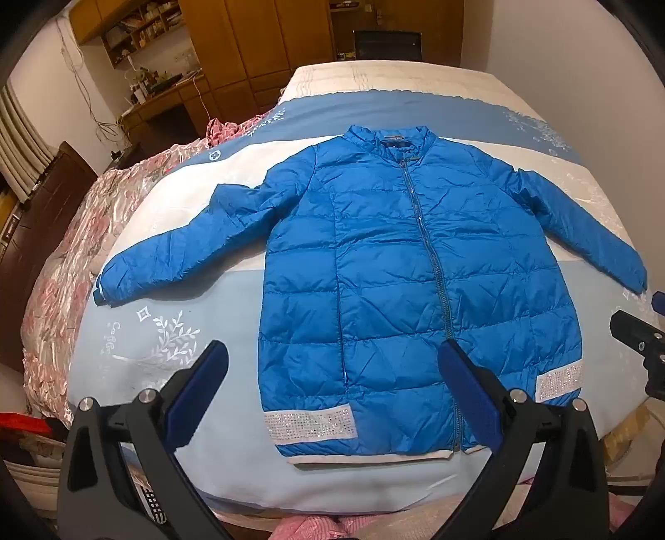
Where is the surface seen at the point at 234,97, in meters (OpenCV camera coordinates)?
(-0.914, -1.604, 1.787)

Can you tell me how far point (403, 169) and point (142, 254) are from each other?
0.53m

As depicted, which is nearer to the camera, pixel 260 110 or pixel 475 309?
pixel 475 309

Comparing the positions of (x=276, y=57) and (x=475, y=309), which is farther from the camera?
(x=276, y=57)

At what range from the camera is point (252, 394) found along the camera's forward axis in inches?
11.02

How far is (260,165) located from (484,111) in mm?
702

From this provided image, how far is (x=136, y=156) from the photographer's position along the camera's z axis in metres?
1.72

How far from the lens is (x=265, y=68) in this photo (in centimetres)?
158.8

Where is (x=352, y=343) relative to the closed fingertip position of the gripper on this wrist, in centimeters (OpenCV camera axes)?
(2.0, 4.5, 15.4)

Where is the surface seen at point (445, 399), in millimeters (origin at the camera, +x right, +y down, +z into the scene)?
(119, 136, 232)

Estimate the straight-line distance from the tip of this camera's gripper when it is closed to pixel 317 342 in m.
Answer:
0.17

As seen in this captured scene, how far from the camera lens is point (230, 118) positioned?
6.441 ft

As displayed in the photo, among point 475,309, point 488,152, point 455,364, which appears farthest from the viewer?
point 488,152

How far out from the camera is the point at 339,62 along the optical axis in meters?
0.91

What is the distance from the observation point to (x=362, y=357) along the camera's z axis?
27.3 centimetres

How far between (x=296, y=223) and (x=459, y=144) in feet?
1.30

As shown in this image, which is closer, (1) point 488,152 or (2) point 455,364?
(2) point 455,364

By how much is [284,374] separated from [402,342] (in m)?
0.14

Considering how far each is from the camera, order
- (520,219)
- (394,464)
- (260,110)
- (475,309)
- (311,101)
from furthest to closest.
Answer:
(260,110) > (311,101) > (520,219) > (475,309) > (394,464)

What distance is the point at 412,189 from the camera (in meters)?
0.40

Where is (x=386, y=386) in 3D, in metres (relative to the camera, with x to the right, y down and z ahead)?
(0.056, 0.122, 0.251)

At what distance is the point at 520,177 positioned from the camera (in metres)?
0.36

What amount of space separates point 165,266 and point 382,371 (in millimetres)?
392

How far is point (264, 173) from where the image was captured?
1.598ft

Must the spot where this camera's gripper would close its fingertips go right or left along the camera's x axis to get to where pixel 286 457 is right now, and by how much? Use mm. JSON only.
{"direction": "left", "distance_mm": 52}

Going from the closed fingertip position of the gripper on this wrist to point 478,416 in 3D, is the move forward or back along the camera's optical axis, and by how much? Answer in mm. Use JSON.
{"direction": "back", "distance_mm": 62}

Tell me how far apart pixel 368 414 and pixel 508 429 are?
0.705ft
